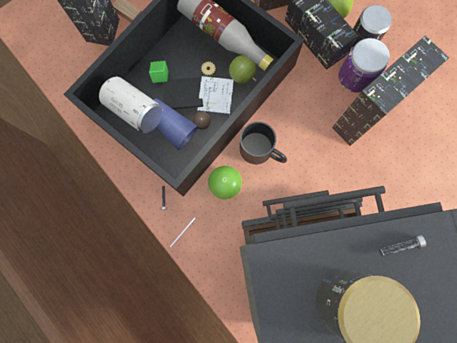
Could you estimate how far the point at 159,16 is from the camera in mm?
884

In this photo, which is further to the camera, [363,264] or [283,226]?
[283,226]

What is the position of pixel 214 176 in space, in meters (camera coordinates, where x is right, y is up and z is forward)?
(-0.029, -0.011, 0.834)

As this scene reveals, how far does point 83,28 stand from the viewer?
892mm

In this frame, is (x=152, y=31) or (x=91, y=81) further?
(x=152, y=31)

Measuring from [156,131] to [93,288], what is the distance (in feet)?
1.34

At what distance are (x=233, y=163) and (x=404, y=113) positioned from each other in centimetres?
40.8

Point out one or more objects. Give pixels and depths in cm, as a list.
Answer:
- block (158, 71): 89.4 cm
- cup (175, 126): 83.0 cm

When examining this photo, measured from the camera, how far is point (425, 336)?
462mm

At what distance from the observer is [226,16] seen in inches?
33.17

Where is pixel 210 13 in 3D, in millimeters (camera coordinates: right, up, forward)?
(-38, 329, 839)

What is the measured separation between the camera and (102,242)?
1.34m

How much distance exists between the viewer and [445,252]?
18.87 inches

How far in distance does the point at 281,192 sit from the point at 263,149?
104mm

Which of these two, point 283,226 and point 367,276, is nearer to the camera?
point 367,276

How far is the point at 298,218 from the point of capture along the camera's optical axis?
0.80 metres

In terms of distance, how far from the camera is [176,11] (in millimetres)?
933

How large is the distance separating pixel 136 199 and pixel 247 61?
0.39m
